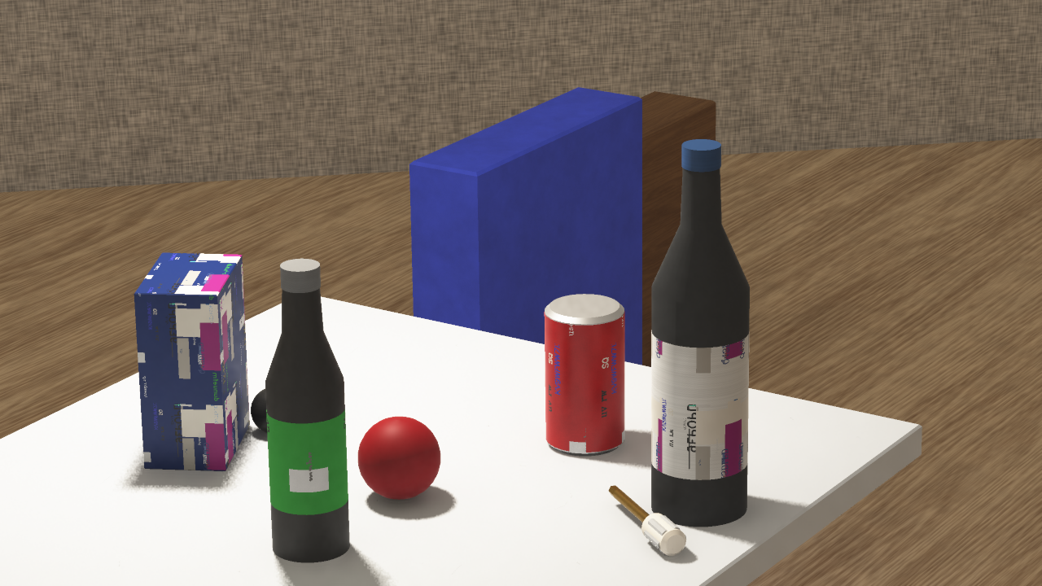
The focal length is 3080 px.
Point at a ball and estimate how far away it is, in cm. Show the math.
Location: (399, 457)
Opposite edges: (362, 439), (436, 476)
Span in pixels = sqrt((436 - 362)^2 + (476 - 439)^2) = 83 px
Real span: about 6.5 cm
Distance from the camera = focal length * real span / span in pixels = 3080 * 6.5 / 83 = 241.2 cm
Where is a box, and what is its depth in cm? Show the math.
Location: (192, 361)
Opposite edges: (187, 253), (197, 470)
Span in pixels = sqrt((197 - 187)^2 + (470 - 253)^2) = 217 px
Real span: about 18.2 cm
Distance from the camera = focal length * real span / span in pixels = 3080 * 18.2 / 217 = 258.3 cm
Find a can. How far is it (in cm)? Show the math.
Location: (584, 374)
Opposite edges: (584, 294), (584, 456)
Span in pixels = 456 - 294 = 162 px
Real span: about 13.4 cm
Distance from the camera = focal length * real span / span in pixels = 3080 * 13.4 / 162 = 254.8 cm
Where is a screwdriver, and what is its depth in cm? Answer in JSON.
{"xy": [654, 526], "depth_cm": 236.6}
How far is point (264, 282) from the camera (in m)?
5.416
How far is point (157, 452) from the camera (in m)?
2.532
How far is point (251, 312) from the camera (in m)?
5.267
